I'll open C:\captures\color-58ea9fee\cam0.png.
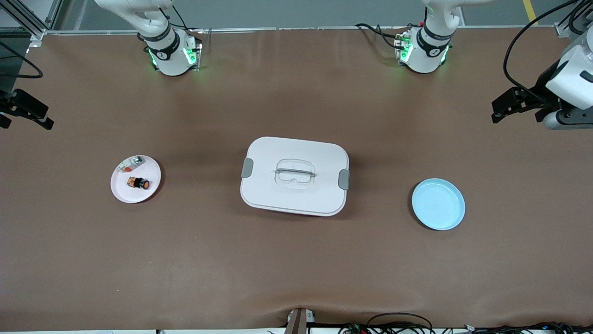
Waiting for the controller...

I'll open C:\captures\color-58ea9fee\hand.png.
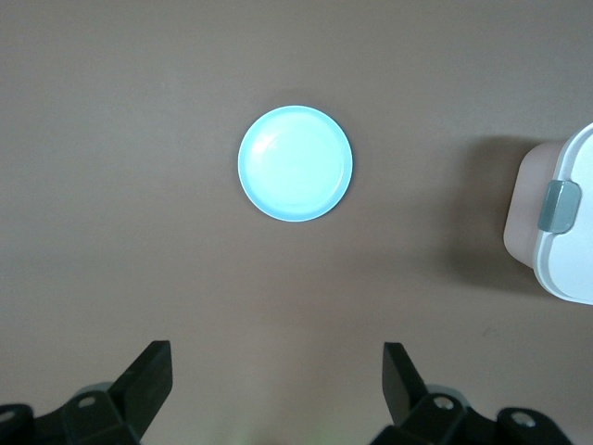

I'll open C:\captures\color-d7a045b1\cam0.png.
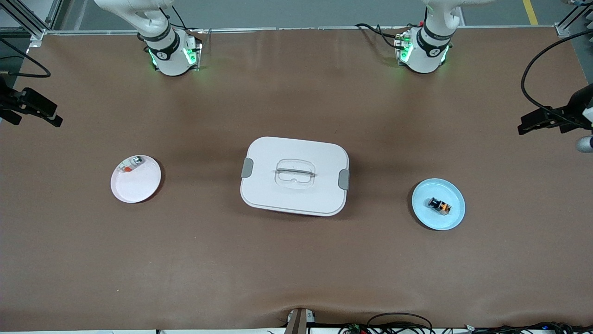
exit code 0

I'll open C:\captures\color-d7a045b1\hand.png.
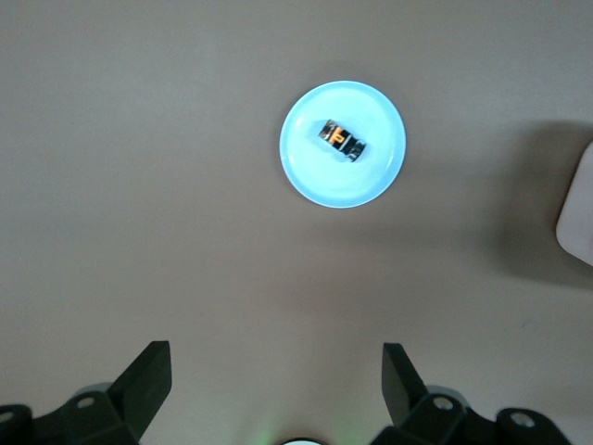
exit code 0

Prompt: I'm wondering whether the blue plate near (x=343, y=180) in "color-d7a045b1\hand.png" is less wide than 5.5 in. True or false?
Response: false

